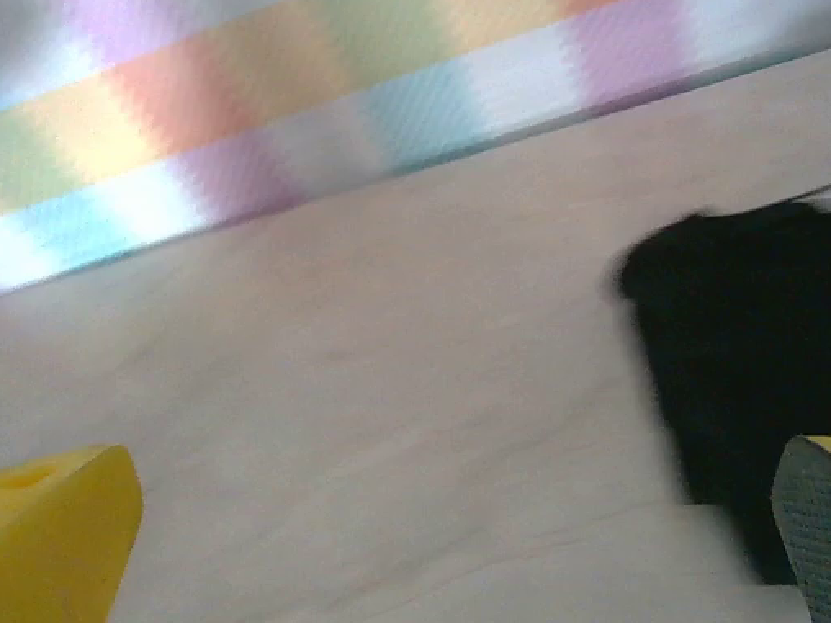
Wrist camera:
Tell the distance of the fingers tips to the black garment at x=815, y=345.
235 mm
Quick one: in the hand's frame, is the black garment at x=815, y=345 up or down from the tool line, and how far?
90 mm down
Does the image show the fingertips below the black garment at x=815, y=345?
yes
